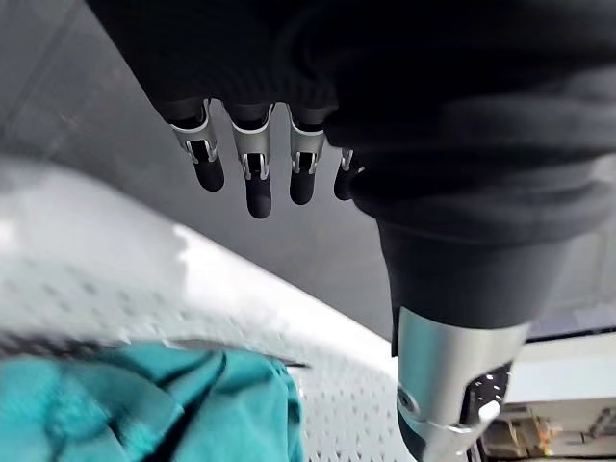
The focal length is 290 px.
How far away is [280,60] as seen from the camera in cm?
6.0

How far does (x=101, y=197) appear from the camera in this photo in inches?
5.46

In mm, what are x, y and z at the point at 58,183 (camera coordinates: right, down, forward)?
(-118, -26, 134)

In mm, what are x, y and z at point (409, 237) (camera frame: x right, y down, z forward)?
(21, -1, 64)

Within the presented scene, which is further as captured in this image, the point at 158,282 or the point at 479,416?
the point at 158,282

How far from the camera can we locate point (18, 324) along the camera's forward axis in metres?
0.089

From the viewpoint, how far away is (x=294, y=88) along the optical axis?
2.69 inches

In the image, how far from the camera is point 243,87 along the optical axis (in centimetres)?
7.3

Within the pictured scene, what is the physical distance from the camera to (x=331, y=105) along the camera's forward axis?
6.9cm

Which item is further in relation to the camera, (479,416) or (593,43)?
(479,416)

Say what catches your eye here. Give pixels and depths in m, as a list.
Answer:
- basket wall [88,260]: 0.118 m

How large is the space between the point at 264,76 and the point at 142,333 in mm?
102

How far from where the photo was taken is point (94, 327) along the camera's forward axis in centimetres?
10.4

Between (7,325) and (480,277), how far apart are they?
13.2cm

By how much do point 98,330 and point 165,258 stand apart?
0.140ft

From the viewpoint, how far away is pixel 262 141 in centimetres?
13.6

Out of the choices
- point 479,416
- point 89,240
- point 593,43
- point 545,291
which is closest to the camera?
point 593,43

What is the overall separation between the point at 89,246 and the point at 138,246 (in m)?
0.018
